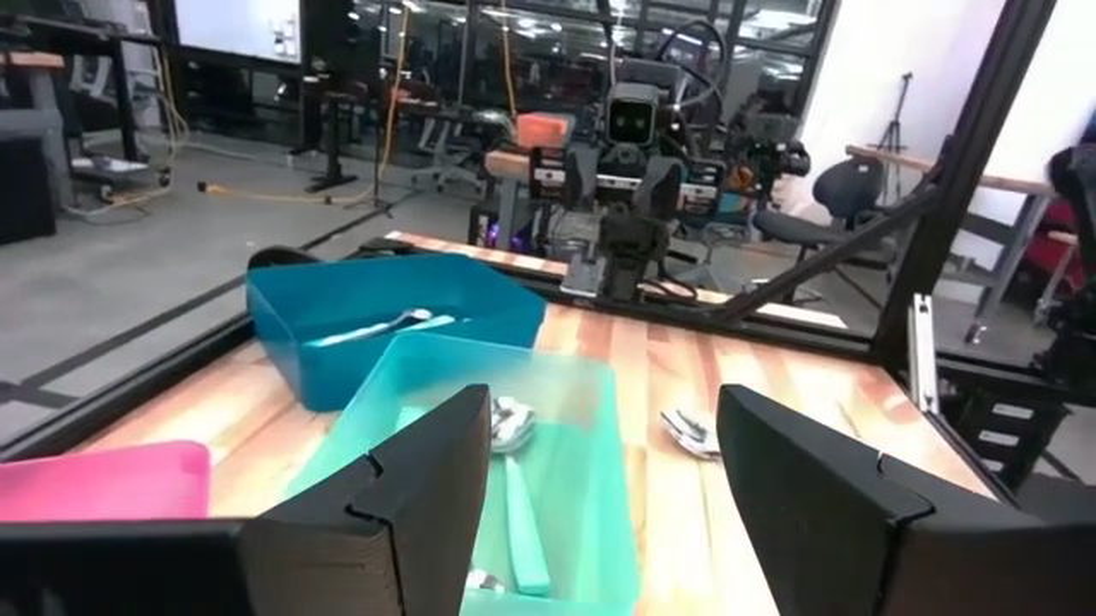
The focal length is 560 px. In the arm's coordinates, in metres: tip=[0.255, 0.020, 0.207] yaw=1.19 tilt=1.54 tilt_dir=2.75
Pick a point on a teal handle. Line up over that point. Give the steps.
Teal handle: at (526, 550)
Where the gripper would land: below the image
Error right in the image ~ 0.007 m
Error up in the image ~ 0.168 m
Image right, in the arm's axes = (cos(yaw), sin(yaw)) = (cos(1.19), sin(1.19)) = (0.372, 0.928)
Image up, in the arm's axes = (-sin(yaw), cos(yaw)) = (-0.928, 0.372)
Move = error right * image right + error up * image up = 0.007 * (0.372, 0.928) + 0.168 * (-0.928, 0.372) = (-0.153, 0.069) m
Target = tip + move = (0.255, 0.020) + (-0.153, 0.069) = (0.102, 0.089) m
Length of the move = sqrt((-0.153)**2 + 0.069**2) = 0.168 m
Lined up to begin with (within 0.02 m)? 0.168 >= 0.02, so no
